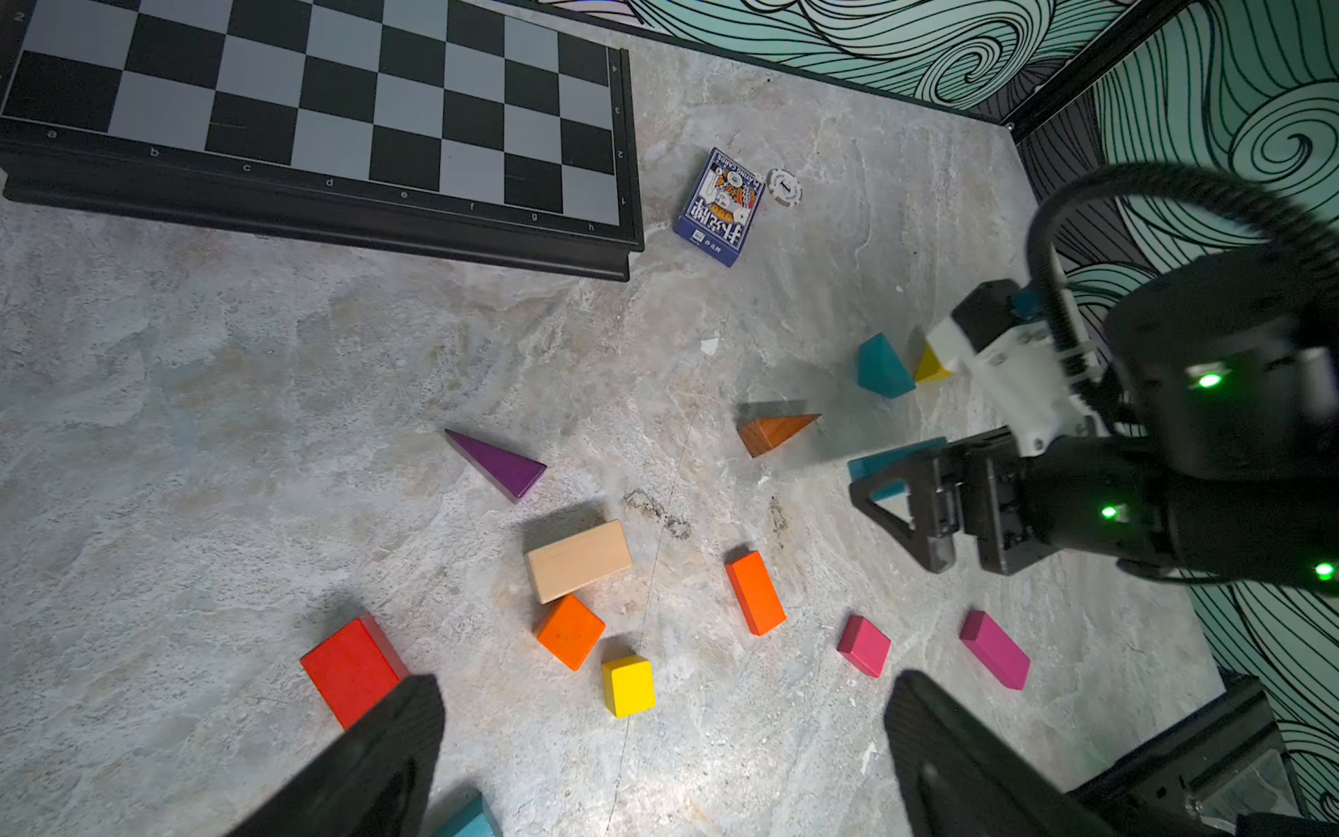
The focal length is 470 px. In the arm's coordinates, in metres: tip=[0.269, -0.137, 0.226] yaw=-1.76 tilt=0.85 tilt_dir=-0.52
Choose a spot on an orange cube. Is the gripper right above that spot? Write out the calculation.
Orange cube: pixel (570, 631)
Going straight down, the gripper lands at: (546, 628)
Offset right in the picture: about 0.014 m
Offset up in the picture: about -0.001 m
Picture right, in the arm's axes = (cos(yaw), sin(yaw)) = (cos(-1.76), sin(-1.76)) = (-0.188, -0.982)
Picture up, in the arm's axes = (-sin(yaw), cos(yaw)) = (0.982, -0.188)
Move = offset right * picture right + offset up * picture up = 0.014 * (-0.188, -0.982) + (-0.001) * (0.982, -0.188) = (-0.004, -0.014) m
Target = tip + move = (0.269, -0.137) + (-0.004, -0.014) = (0.265, -0.151) m
Length of the move = sqrt((-0.004)^2 + (-0.014)^2) = 0.015 m
Lined up (within 0.02 m)? 0.015 < 0.02, so yes
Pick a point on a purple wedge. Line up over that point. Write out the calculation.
Purple wedge: pixel (500, 463)
Going straight down, the gripper lands at: (546, 628)
Offset right in the picture: about -0.033 m
Offset up in the picture: about 0.086 m
Picture right, in the arm's axes = (cos(yaw), sin(yaw)) = (cos(-1.76), sin(-1.76)) = (-0.188, -0.982)
Picture up, in the arm's axes = (-sin(yaw), cos(yaw)) = (0.982, -0.188)
Move = offset right * picture right + offset up * picture up = -0.033 * (-0.188, -0.982) + 0.086 * (0.982, -0.188) = (0.091, 0.016) m
Target = tip + move = (0.269, -0.137) + (0.091, 0.016) = (0.360, -0.121) m
Length of the move = sqrt(0.091^2 + 0.016^2) = 0.092 m
Lined up already (within 0.02 m)? 0.092 >= 0.02, so no
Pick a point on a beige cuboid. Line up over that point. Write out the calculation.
Beige cuboid: pixel (578, 559)
Going straight down, the gripper lands at: (546, 628)
Offset right in the picture: about 0.016 m
Offset up in the picture: about 0.036 m
Picture right, in the arm's axes = (cos(yaw), sin(yaw)) = (cos(-1.76), sin(-1.76)) = (-0.188, -0.982)
Picture up, in the arm's axes = (-sin(yaw), cos(yaw)) = (0.982, -0.188)
Move = offset right * picture right + offset up * picture up = 0.016 * (-0.188, -0.982) + 0.036 * (0.982, -0.188) = (0.032, -0.022) m
Target = tip + move = (0.269, -0.137) + (0.032, -0.022) = (0.301, -0.159) m
Length of the move = sqrt(0.032^2 + (-0.022)^2) = 0.039 m
Lined up already (within 0.02 m)? 0.039 >= 0.02, so no
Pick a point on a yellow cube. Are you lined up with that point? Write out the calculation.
Yellow cube: pixel (629, 684)
Going straight down, the gripper lands at: (546, 628)
Offset right in the picture: about 0.051 m
Offset up in the picture: about -0.030 m
Picture right, in the arm's axes = (cos(yaw), sin(yaw)) = (cos(-1.76), sin(-1.76)) = (-0.188, -0.982)
Picture up, in the arm's axes = (-sin(yaw), cos(yaw)) = (0.982, -0.188)
Move = offset right * picture right + offset up * picture up = 0.051 * (-0.188, -0.982) + (-0.030) * (0.982, -0.188) = (-0.039, -0.044) m
Target = tip + move = (0.269, -0.137) + (-0.039, -0.044) = (0.230, -0.181) m
Length of the move = sqrt((-0.039)^2 + (-0.044)^2) = 0.059 m
Lined up (within 0.02 m)? 0.059 >= 0.02, so no
